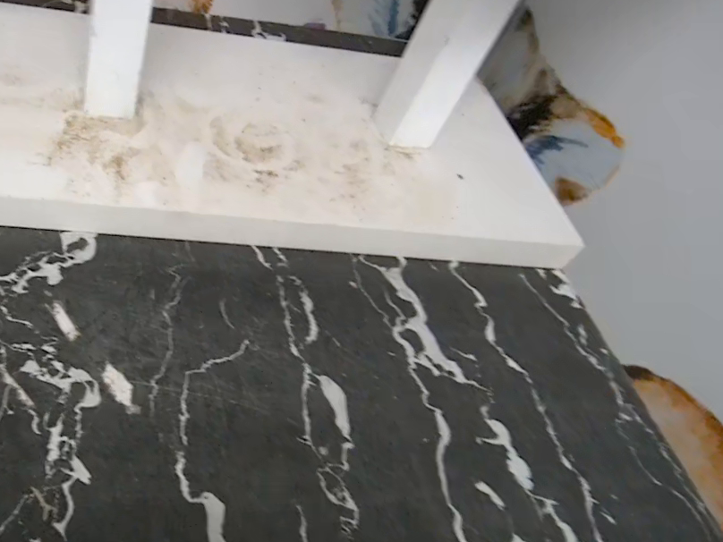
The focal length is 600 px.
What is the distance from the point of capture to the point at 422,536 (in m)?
0.22

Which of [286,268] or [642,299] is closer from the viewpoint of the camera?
[286,268]

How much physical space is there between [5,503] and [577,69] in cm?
40.8

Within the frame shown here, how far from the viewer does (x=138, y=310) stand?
0.23 metres

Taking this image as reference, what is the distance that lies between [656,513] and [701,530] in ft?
0.06

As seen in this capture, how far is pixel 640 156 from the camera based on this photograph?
40.9cm

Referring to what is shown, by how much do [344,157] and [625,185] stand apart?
0.17 metres

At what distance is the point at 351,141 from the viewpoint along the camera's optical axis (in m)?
0.34

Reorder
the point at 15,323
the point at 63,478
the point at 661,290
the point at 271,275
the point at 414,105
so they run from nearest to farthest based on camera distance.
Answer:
the point at 63,478, the point at 15,323, the point at 271,275, the point at 414,105, the point at 661,290

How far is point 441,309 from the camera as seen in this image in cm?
30.4

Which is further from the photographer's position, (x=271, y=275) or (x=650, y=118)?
(x=650, y=118)

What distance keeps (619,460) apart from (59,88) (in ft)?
0.95

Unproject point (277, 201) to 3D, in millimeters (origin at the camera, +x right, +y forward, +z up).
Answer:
(-39, 285, 29)

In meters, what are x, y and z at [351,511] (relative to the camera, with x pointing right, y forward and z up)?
(-0.004, 0.214, -0.079)

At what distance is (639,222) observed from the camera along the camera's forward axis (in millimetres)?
407

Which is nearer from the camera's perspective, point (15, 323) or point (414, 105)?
point (15, 323)

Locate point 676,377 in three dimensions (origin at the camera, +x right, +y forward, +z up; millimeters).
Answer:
(152, 379, -56)

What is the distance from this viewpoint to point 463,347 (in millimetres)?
293

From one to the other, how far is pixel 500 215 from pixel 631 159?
0.351 ft

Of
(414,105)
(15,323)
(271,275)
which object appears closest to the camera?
(15,323)

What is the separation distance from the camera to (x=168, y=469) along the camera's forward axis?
192 millimetres

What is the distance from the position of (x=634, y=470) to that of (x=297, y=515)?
0.494 feet

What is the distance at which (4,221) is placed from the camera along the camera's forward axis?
22.8 centimetres
